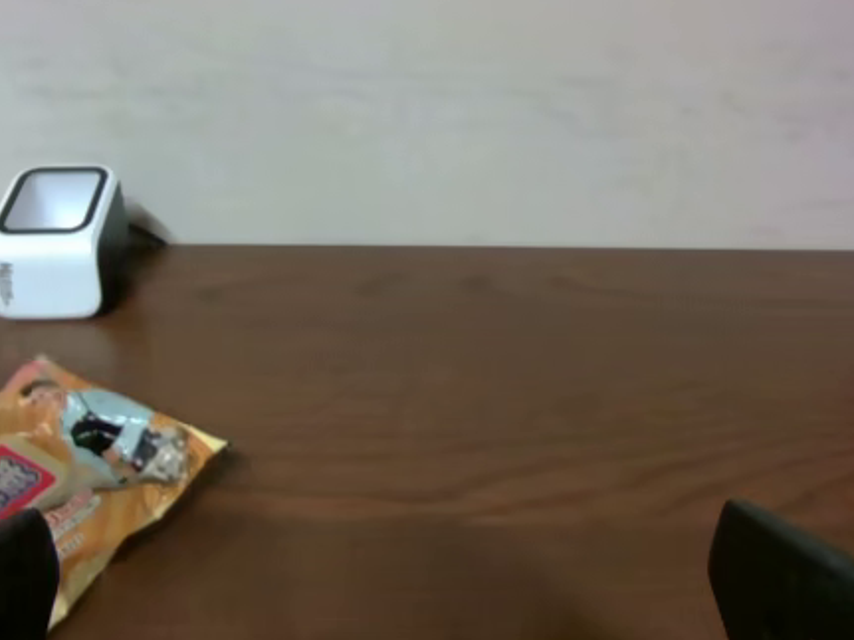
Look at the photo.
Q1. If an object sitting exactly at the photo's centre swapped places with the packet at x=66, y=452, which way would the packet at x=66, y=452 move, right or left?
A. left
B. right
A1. B. right

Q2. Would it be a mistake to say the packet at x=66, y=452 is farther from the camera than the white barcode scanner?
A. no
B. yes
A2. B. yes

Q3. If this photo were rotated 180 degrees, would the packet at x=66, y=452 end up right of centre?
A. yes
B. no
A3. A. yes

